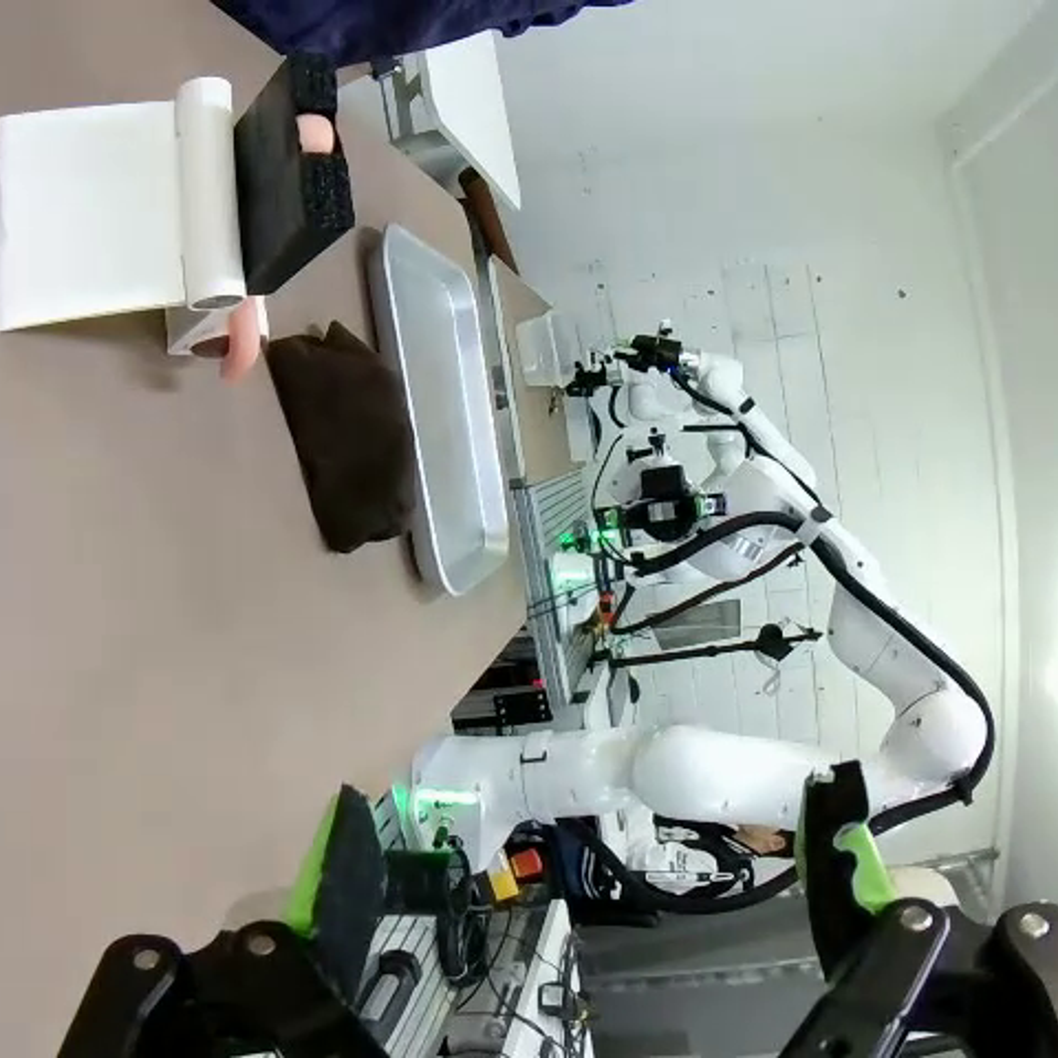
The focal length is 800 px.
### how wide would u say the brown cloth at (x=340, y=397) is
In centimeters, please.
I'd estimate 8.4 cm.

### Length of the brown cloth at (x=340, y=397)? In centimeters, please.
Roughly 15.4 cm.

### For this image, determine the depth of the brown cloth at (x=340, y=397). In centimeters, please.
It's roughly 53.9 cm from the lens.

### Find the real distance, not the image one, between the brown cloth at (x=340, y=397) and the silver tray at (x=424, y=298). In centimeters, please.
Roughly 35.0 cm in a straight line.

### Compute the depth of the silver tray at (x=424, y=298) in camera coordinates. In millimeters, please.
Approximately 846 mm.

